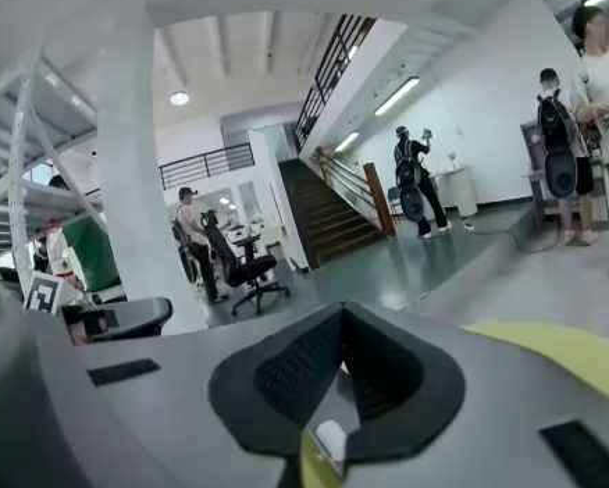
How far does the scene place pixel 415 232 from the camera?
2.905 m

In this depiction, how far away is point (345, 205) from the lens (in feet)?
13.615

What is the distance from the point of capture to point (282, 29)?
4.202 meters

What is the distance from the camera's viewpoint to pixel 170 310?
23.6cm

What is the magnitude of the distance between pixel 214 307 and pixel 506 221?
367.5 centimetres

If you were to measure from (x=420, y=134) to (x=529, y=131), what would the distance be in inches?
78.37

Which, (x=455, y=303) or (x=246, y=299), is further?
(x=246, y=299)

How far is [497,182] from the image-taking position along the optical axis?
2.123 meters

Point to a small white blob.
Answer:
(331, 440)

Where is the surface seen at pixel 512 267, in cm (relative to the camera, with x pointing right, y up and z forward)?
(190.6, -33.8, 141.2)

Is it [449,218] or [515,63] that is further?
[449,218]

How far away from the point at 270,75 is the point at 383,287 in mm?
8136

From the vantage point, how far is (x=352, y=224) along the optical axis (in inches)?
143.15

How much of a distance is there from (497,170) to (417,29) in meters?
2.194

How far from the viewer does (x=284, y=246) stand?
354.3cm

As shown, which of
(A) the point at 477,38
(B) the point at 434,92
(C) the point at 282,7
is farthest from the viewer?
(B) the point at 434,92

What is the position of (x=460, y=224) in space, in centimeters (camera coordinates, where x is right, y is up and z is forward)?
(208.3, 18.1, 232.4)

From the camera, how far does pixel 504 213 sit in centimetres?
187.7
